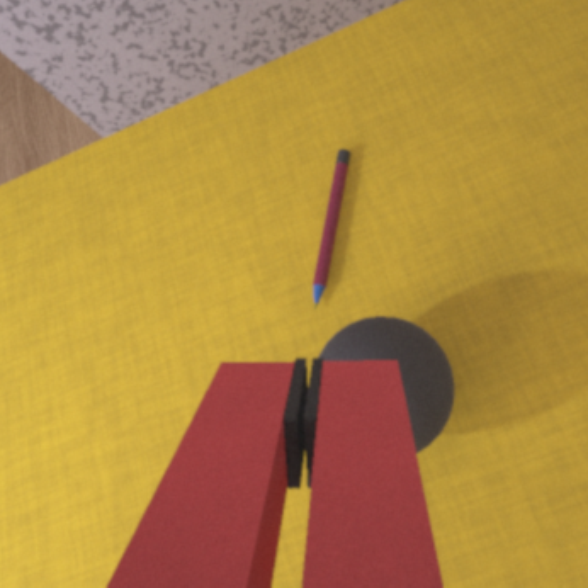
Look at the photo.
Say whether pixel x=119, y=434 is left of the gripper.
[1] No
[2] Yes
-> [2] Yes
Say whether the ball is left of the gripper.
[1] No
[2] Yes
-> [1] No
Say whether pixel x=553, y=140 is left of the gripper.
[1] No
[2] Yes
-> [1] No
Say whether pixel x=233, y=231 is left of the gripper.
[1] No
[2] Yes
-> [2] Yes
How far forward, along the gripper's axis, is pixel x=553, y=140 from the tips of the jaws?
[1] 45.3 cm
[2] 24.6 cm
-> [2] 24.6 cm
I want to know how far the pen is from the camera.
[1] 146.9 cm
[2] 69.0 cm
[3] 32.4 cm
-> [3] 32.4 cm
